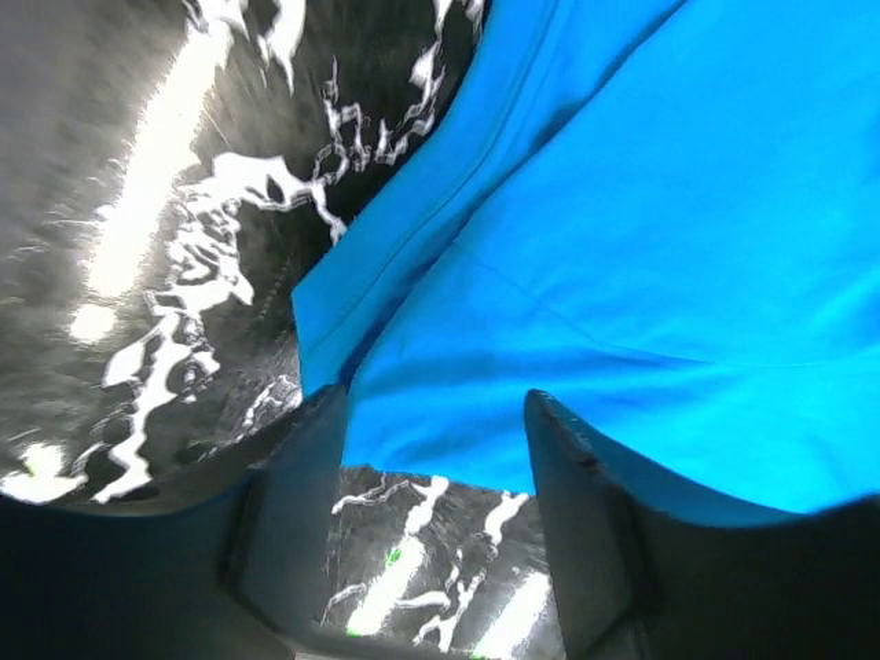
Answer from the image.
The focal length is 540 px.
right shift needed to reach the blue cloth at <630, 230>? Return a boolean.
true
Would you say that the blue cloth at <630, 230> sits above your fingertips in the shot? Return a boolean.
true
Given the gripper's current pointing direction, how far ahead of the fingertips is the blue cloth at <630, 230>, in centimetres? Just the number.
5.4
